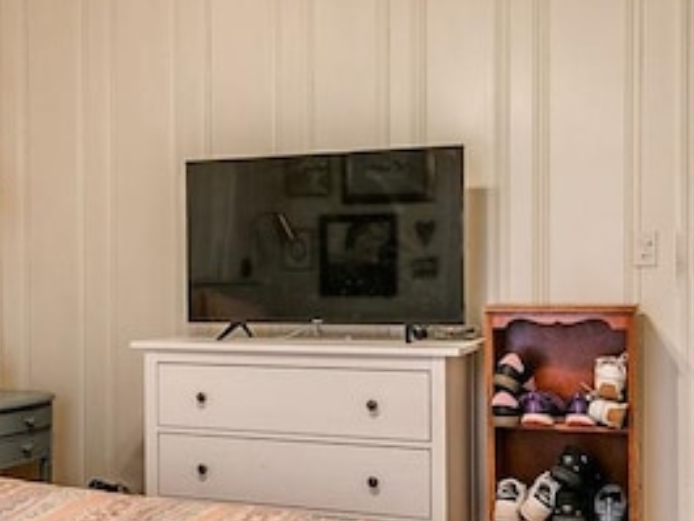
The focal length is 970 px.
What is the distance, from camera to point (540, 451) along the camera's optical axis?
3481 mm

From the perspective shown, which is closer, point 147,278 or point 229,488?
point 229,488

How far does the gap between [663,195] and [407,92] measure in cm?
95

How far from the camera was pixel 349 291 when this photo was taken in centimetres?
342

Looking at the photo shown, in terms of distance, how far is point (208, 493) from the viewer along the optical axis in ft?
10.6

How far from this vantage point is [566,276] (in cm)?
345

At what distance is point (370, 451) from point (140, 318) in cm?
130

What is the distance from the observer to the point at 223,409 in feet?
10.6

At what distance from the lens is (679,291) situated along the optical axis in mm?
3342

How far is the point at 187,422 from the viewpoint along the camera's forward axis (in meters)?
3.27

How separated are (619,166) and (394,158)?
75cm

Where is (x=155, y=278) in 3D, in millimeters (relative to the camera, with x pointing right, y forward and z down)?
(-787, 3894, 76)

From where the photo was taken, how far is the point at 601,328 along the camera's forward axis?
135 inches

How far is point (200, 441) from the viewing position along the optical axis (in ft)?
10.7

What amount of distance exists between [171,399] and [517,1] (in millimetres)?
1834

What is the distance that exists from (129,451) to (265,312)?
0.94m

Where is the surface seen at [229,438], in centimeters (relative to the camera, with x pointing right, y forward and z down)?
(-40, 323, 60)

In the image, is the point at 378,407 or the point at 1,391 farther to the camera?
the point at 1,391

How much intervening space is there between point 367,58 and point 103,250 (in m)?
1.33

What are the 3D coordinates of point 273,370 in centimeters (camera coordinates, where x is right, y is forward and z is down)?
(-25, 319, 37)
